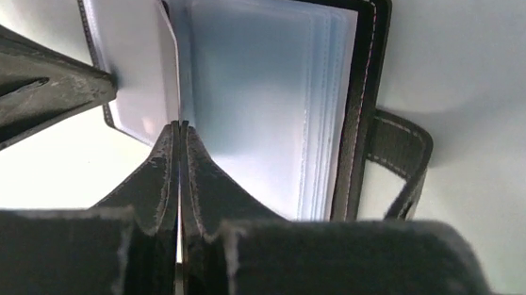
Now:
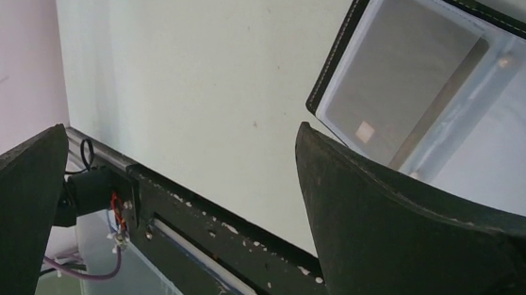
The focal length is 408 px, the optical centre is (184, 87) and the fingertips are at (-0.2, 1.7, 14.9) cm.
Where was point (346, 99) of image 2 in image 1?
[123, 103]
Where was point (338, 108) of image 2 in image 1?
[126, 115]
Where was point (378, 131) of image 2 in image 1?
[154, 120]
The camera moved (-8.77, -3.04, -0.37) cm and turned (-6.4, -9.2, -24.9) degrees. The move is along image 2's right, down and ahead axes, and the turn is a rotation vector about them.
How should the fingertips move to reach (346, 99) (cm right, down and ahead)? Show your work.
Same point in image 1: (123, 103)
Lens distortion: small
With the camera's turn undone = (123, 103) rotated by (6.4, 9.2, 24.9) degrees = (196, 46)
Shift in x = 196 − 346 = -150 px
Pixels from centre = 196 − 184 = 12 px
Depth = (focal length × move right − pixels from centre × move ahead) / shift = (408 × (-8.77) − 12 × (-0.37)) / (-150) = (-3578.16 − (-4.44)) / (-150) = -3573.72 / (-150) = 23.8 cm
Right of the camera = (x − centre x) × depth / focal length = (346 − 184) × 23.8 / 408 = 9.4 cm
Down from the camera = (y − centre y) × depth / focal length = (99 − 87) × 23.8 / 408 = 0.7 cm
Offset = (right, down, depth) − fingertips = (9.4, 0.7, 23.8) − (-0.2, 1.7, 14.9) = (9.6, -1.0, 8.9) cm
Would the fingertips close on that exact spot? no
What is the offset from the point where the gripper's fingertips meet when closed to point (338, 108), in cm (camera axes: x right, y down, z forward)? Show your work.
Same point in image 1: (126, 115)
Lens distortion: small
With the camera's turn undone = (126, 115) rotated by (6.4, 9.2, 24.9) degrees = (193, 58)
Shift in x = 193 − 338 = -145 px
Pixels from centre = 193 − 184 = 9 px
Depth = (focal length × move right − pixels from centre × move ahead) / shift = (408 × (-8.77) − 9 × (-0.37)) / (-145) = (-3578.16 − (-3.33)) / (-145) = -3574.83 / (-145) = 24.7 cm
Right of the camera = (x − centre x) × depth / focal length = (338 − 184) × 24.7 / 408 = 9.3 cm
Down from the camera = (y − centre y) × depth / focal length = (108 − 87) × 24.7 / 408 = 1.3 cm
Offset = (right, down, depth) − fingertips = (9.3, 1.3, 24.7) − (-0.2, 1.7, 14.9) = (9.5, -0.4, 9.8) cm
Would the fingertips close on that exact spot? no
